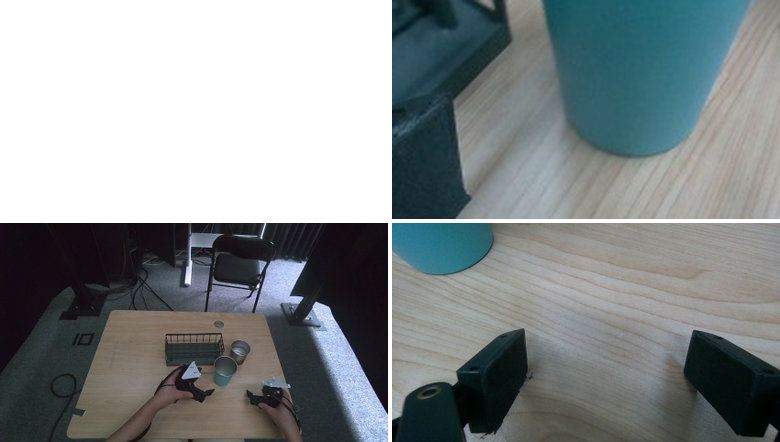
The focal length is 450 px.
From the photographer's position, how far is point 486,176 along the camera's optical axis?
0.176 meters

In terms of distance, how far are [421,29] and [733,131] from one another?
141mm

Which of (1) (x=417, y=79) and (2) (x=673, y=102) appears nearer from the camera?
(2) (x=673, y=102)

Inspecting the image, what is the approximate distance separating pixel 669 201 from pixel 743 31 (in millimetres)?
113

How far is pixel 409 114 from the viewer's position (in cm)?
7.9

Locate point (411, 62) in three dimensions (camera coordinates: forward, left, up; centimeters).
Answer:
(19.1, 7.0, 1.9)

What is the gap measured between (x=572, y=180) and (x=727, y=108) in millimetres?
78

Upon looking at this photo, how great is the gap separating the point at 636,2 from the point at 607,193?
0.081 meters

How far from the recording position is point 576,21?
0.430 feet

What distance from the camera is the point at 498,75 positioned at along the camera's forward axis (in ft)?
0.693

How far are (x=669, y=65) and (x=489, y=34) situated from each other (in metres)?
0.104

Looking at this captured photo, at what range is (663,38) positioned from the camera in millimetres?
126

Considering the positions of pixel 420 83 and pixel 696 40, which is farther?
pixel 420 83

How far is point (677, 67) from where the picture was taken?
137mm

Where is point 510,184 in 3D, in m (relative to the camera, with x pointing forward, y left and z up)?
(0.174, 0.028, -0.028)

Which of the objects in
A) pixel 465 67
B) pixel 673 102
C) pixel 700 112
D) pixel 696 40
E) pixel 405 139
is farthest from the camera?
pixel 465 67

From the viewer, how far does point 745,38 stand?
22.8 centimetres

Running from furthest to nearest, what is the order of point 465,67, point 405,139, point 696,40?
point 465,67 → point 696,40 → point 405,139

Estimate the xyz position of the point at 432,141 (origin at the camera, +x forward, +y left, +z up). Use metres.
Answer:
(0.081, 0.026, -0.005)

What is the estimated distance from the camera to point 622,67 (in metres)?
0.138

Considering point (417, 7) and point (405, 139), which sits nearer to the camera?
point (405, 139)

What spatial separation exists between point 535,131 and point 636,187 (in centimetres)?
4.9

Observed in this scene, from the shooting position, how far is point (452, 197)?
8.8cm
